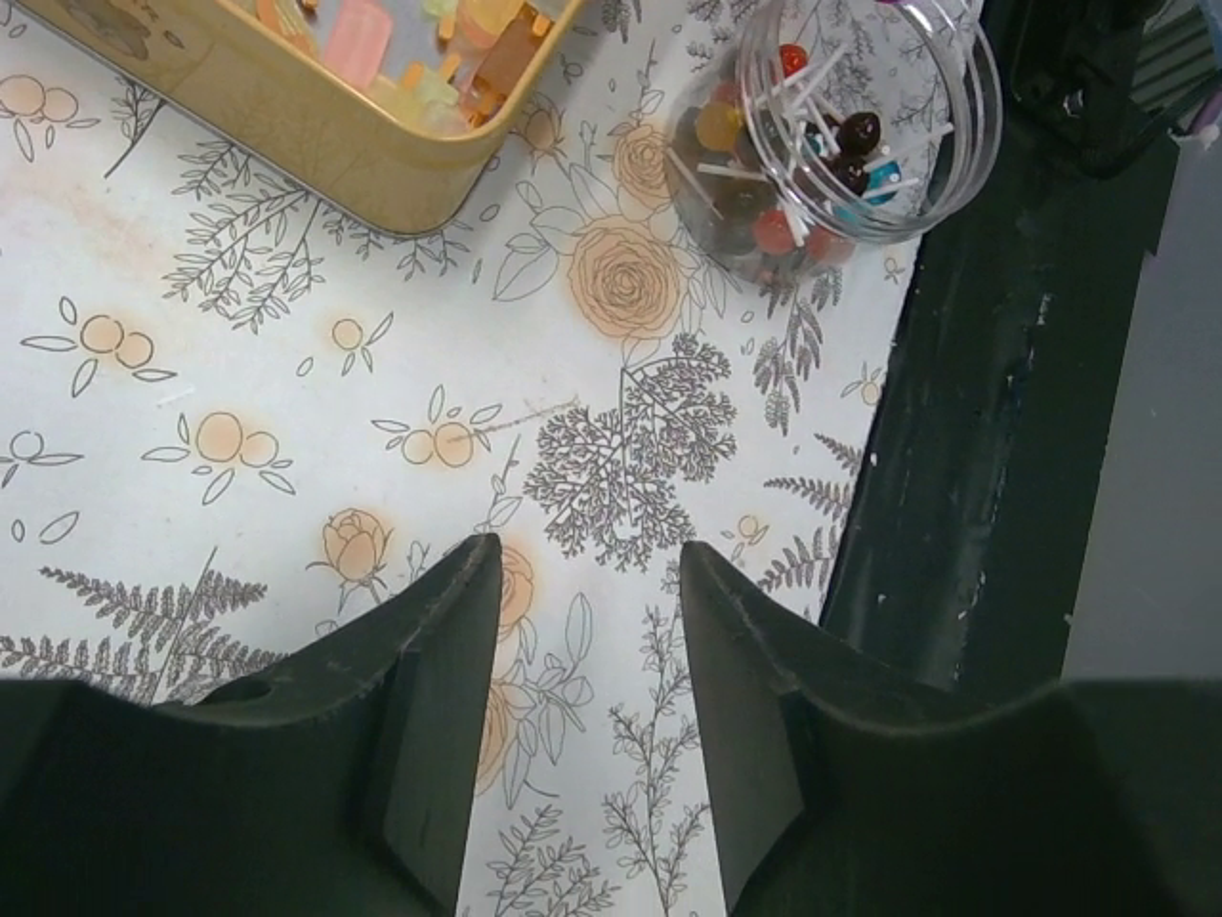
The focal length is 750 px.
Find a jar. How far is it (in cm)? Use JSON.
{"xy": [837, 132], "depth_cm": 25.1}
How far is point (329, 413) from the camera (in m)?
0.20
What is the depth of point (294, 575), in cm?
19.7
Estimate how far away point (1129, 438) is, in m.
0.33
